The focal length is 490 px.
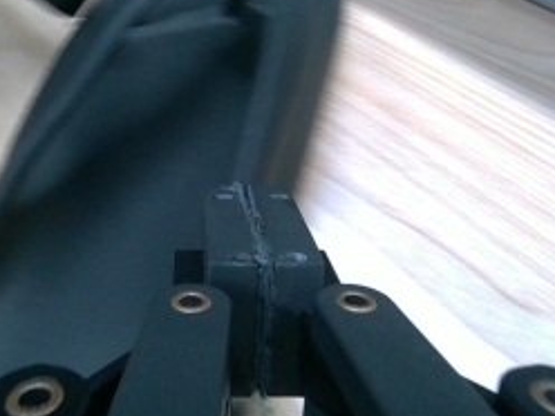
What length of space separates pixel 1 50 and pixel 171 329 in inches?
8.91

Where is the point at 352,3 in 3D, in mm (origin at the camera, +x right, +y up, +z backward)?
(32, 91, -220)

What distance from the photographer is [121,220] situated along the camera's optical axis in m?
0.180

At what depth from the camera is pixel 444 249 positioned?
6.59 inches

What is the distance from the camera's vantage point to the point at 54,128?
19.3cm

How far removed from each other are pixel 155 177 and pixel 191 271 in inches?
4.16

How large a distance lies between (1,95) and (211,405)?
0.216m

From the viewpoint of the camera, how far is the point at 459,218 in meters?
0.172

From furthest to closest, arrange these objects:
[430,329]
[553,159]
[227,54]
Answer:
[227,54] > [553,159] > [430,329]

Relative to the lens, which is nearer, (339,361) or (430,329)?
(339,361)

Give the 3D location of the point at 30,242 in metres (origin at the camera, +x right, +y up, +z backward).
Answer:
(-0.097, -0.014, -0.179)

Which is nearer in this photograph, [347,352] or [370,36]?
[347,352]

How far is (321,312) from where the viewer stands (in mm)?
72

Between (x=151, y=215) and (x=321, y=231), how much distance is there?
6.3cm

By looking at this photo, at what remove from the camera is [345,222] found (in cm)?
17.4

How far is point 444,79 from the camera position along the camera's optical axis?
19.8 cm

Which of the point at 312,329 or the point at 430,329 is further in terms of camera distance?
the point at 430,329

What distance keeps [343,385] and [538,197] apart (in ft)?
0.447

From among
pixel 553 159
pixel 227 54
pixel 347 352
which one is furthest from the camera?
pixel 227 54

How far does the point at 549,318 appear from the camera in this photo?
0.156 meters

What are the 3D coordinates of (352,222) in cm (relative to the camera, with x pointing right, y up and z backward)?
(2.5, -0.5, -17.4)

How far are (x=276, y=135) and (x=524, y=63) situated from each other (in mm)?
100

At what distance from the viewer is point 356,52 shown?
0.208m
